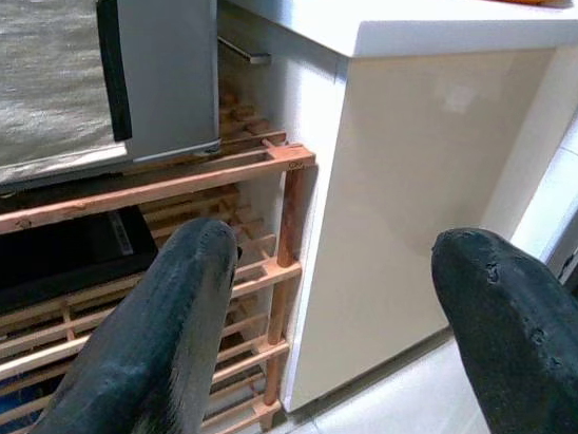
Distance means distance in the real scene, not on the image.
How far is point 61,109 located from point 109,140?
4.6cm

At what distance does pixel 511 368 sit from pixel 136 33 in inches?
14.30

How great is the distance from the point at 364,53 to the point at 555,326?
36.9 cm

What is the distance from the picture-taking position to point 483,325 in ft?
0.253

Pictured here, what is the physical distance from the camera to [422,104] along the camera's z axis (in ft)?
1.626

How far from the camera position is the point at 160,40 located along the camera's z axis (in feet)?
1.173

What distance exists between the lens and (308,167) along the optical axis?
0.512 m

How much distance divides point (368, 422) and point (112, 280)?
599mm

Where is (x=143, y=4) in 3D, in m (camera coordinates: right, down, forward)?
(-0.116, -0.170, 0.335)

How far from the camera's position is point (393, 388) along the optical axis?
91.7 cm

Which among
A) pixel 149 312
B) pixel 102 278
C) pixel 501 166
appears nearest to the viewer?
pixel 149 312

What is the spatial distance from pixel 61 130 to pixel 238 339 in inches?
20.31

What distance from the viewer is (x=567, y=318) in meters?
0.062

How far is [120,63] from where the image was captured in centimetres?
35.0

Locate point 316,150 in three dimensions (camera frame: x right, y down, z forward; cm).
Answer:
(3.2, -7.8, 49.4)

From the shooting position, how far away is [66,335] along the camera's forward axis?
49.1 centimetres

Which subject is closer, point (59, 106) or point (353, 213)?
point (59, 106)

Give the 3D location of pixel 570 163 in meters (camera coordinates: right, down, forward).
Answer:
(0.493, -0.095, 0.724)

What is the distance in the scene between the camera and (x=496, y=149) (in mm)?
645

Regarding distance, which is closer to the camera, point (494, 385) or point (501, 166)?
point (494, 385)

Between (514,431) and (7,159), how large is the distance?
38.8 cm

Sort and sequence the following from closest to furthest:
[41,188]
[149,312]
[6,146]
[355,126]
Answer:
1. [149,312]
2. [6,146]
3. [41,188]
4. [355,126]

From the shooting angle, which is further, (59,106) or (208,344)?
(59,106)
